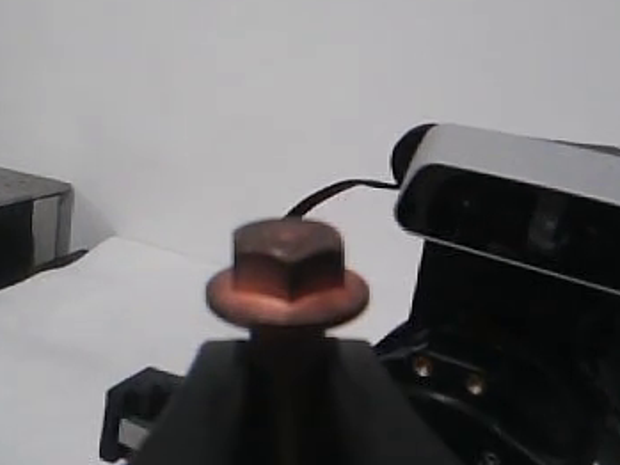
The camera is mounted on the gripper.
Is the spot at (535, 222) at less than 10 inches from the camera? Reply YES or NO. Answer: YES
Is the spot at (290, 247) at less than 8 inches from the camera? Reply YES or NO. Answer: YES
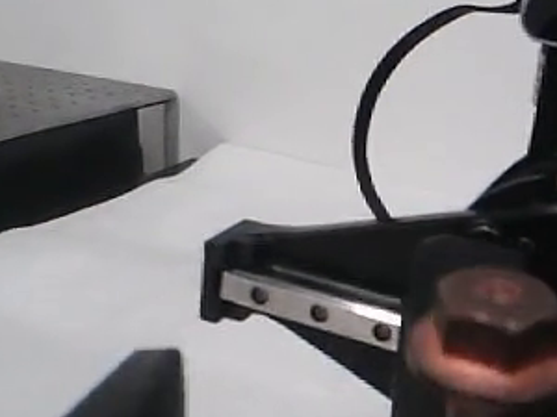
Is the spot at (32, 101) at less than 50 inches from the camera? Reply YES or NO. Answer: YES
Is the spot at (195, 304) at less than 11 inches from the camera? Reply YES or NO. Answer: NO
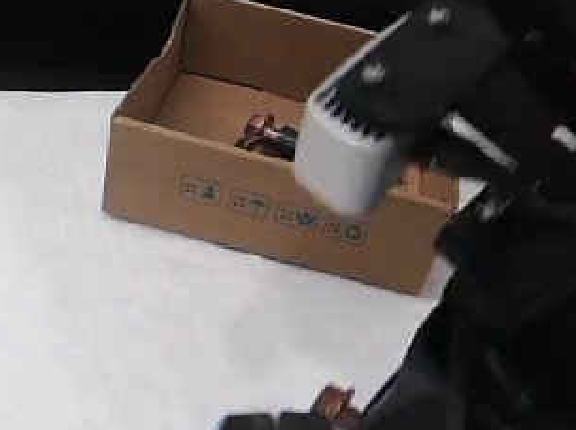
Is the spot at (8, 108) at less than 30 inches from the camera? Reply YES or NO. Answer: YES
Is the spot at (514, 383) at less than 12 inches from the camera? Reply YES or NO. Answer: YES
